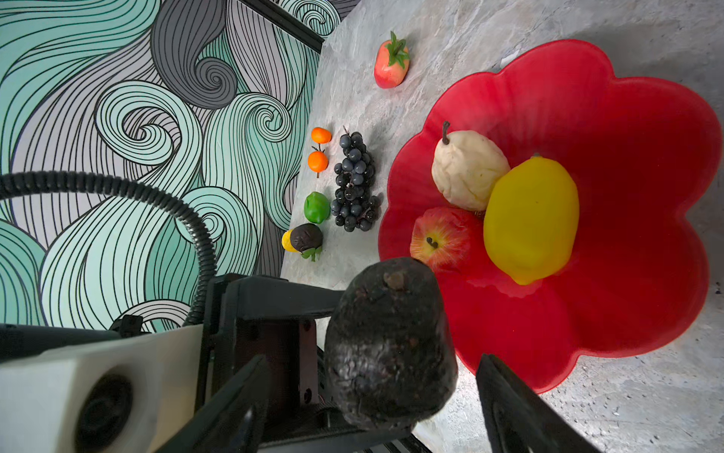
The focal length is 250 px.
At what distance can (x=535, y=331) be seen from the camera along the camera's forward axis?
0.19m

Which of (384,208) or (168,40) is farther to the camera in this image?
(168,40)

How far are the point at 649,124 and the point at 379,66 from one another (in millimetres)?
337

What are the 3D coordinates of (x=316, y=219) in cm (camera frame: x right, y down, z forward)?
(-10.3, -0.9, 51.0)

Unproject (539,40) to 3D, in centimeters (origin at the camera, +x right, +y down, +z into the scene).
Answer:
(17.6, -17.7, 26.2)

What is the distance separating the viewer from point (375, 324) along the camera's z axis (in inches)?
3.95

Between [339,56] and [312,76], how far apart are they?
0.605 feet

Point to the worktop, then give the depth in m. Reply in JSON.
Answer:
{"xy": [470, 23], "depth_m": 0.338}

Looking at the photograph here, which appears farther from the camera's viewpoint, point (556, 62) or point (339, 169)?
point (339, 169)

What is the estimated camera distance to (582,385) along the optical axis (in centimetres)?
18.4

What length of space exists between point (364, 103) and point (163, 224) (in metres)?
0.52

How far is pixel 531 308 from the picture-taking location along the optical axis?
8.25 inches

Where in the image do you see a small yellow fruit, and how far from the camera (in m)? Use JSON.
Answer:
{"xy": [287, 241], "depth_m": 0.541}

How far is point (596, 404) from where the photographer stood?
6.95 inches

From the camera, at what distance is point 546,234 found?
17.6 cm

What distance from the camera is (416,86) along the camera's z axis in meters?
0.39

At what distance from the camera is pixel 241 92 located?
0.67m

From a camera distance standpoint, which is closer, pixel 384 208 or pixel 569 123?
pixel 569 123

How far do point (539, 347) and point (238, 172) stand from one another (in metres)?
0.71
